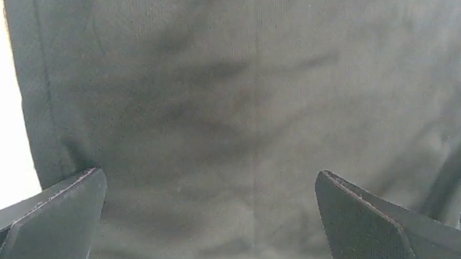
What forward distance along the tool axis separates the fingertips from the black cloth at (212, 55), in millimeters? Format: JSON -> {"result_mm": 39}
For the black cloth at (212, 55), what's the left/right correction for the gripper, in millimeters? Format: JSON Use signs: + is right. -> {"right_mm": 2}
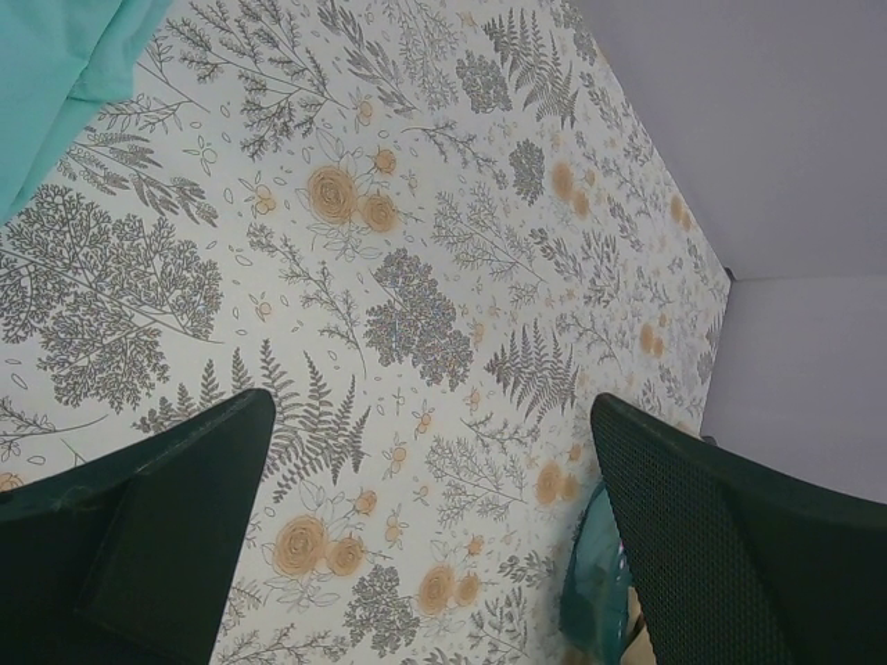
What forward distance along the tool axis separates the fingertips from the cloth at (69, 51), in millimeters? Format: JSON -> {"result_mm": 180}
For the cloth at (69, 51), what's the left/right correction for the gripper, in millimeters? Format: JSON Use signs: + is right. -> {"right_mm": -169}
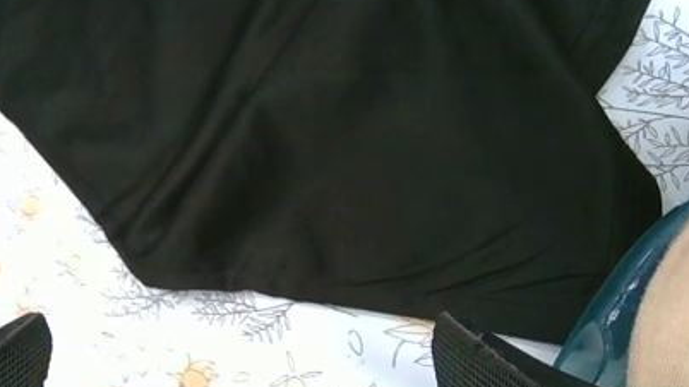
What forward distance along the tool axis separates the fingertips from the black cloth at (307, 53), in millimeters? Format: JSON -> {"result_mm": 186}
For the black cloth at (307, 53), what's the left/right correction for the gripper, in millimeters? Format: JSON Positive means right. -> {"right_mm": 29}
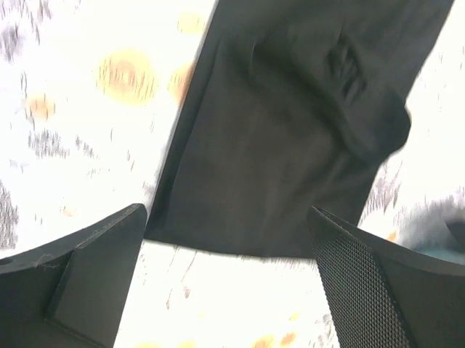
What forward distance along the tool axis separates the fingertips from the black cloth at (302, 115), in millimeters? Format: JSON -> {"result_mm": 114}
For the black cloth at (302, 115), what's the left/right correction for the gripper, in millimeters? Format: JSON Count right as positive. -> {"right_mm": 65}
